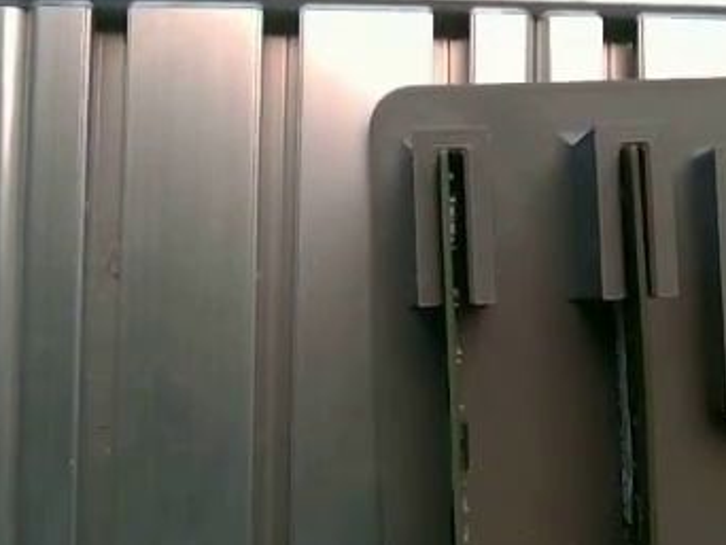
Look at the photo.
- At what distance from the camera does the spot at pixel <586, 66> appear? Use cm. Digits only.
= 19.3
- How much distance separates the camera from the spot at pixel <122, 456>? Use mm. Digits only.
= 195
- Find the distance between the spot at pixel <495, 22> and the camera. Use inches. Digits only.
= 7.6
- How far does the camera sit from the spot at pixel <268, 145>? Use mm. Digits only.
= 197
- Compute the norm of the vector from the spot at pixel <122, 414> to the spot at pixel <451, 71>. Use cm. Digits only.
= 11.0
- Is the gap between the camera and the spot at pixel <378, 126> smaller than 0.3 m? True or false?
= true
